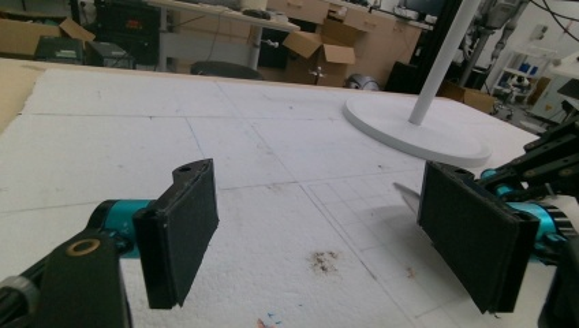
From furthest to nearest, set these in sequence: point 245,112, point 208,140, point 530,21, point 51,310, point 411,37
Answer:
point 530,21
point 411,37
point 245,112
point 208,140
point 51,310

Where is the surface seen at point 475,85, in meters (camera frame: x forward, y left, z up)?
(3.393, -2.147, 0.905)

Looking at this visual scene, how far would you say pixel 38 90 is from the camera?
0.940 ft

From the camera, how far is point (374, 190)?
0.261 metres

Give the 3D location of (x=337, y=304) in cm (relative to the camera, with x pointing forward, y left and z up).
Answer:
(15.3, -2.5, -7.3)

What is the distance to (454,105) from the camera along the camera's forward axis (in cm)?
66.6

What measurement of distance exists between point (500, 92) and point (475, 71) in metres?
1.328

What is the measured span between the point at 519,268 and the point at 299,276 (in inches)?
4.47

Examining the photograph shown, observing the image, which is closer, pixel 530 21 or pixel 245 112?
pixel 245 112

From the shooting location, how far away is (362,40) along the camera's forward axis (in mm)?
2902

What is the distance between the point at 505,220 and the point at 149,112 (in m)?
0.305

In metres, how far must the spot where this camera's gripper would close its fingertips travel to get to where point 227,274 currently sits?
0.077

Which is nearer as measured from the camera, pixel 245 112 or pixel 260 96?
pixel 245 112

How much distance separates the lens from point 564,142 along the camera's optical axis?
0.216 m

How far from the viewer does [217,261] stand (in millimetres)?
160

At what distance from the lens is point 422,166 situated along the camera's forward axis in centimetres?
32.8

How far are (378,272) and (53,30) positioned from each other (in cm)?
252.4

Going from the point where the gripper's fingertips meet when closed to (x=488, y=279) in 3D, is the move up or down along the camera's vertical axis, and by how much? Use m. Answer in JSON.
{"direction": "down", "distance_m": 0.021}

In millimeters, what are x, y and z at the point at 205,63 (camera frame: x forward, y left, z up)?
(1314, 374, 446)

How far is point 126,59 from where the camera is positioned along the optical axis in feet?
4.636

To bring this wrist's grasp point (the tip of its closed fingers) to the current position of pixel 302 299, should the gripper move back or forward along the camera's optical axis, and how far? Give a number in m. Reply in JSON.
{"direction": "forward", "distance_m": 0.037}

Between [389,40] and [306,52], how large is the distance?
4.244 ft

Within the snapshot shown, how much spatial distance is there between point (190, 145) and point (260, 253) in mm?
131

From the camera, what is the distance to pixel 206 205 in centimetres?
8.8

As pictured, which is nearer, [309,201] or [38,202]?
[38,202]

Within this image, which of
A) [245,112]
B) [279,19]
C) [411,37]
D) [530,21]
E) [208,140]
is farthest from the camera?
[530,21]

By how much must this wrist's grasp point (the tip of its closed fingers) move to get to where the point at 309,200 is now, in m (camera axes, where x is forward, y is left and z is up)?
(0.114, -0.005, -0.020)
